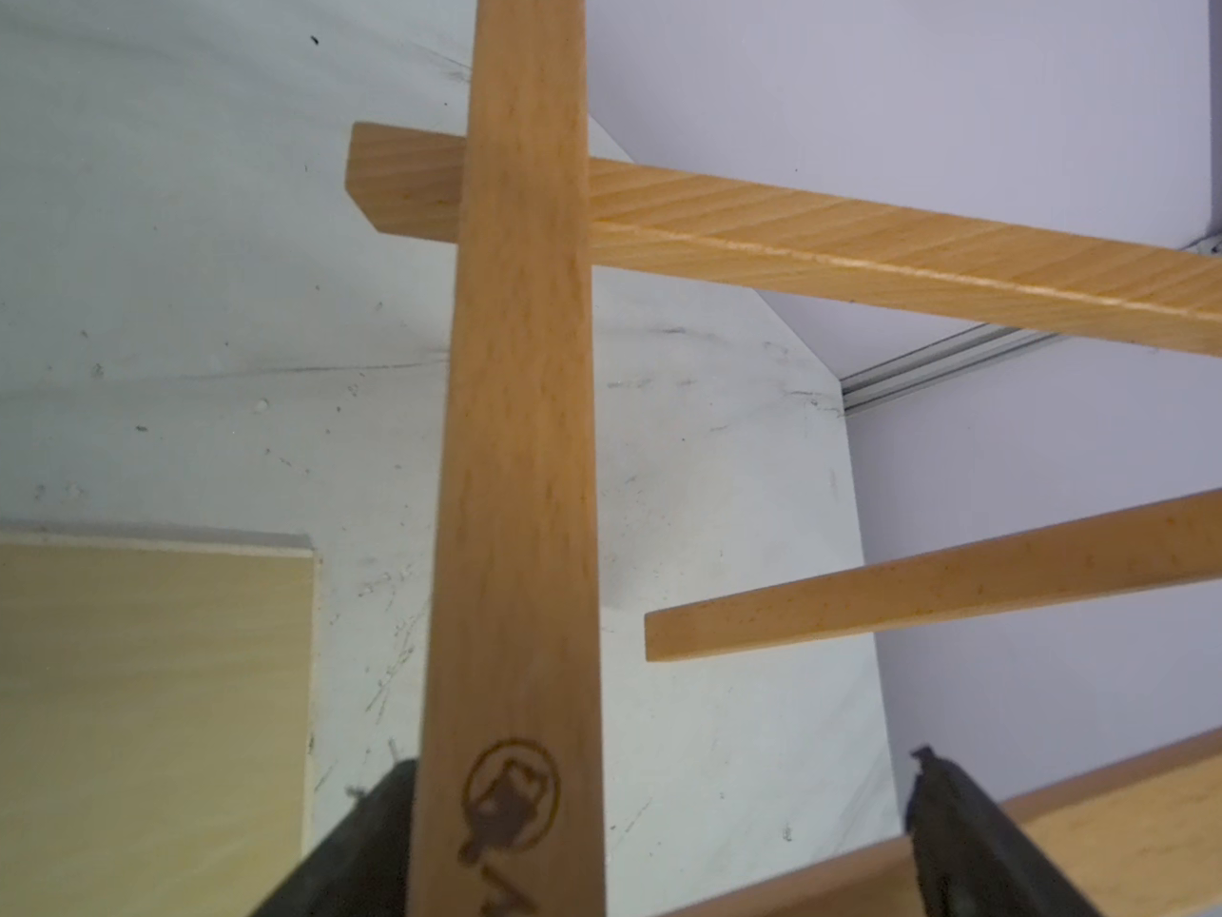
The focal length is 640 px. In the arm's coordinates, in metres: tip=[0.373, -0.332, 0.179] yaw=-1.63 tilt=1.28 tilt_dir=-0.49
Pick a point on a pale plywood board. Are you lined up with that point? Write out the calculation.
Pale plywood board: at (50, 706)
Spot straight below the gripper: (217, 841)
Gap right in the picture ~ -0.046 m
Gap up in the picture ~ 0.024 m
Picture right, in the arm's axes = (cos(yaw), sin(yaw)) = (cos(-1.63), sin(-1.63)) = (-0.059, -0.998)
Picture up, in the arm's axes = (-sin(yaw), cos(yaw)) = (0.998, -0.059)
Move = gap right * picture right + gap up * picture up = -0.046 * (-0.059, -0.998) + 0.024 * (0.998, -0.059) = (0.027, 0.044) m
Target = tip + move = (0.373, -0.332) + (0.027, 0.044) = (0.400, -0.288) m
Distance to move = sqrt(0.027**2 + 0.044**2) = 0.052 m
Lined up (within 0.02 m)? 0.052 >= 0.02, so no
